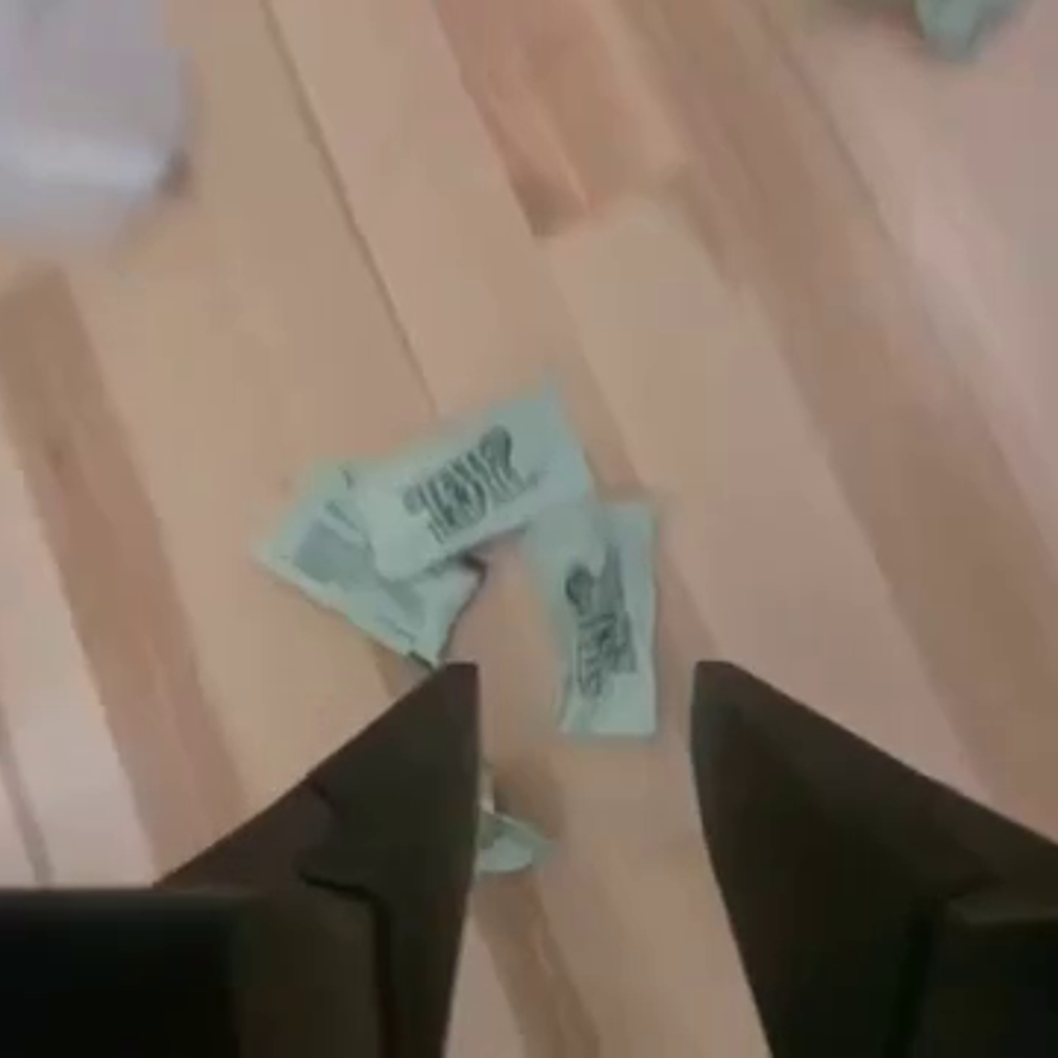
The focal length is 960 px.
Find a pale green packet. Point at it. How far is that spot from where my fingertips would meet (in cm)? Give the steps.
Where the fingertips would meet: at (589, 698), depth ≈ 10.9 cm
Pale green packet: at (451, 495), depth ≈ 26.6 cm
Ahead = object depth − fingertip depth = 26.6 − 10.9 = 15.7 cm
Right of the fingertips ≈ -2.3 cm
Down from the fingertips ≈ -3.0 cm
Distance = √(ahead² + right² + down²) = √(15.7² + (-2.3)² + (-3.0)²) = 16.1 cm
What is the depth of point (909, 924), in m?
0.061
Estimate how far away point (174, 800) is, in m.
0.296
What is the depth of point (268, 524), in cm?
29.0
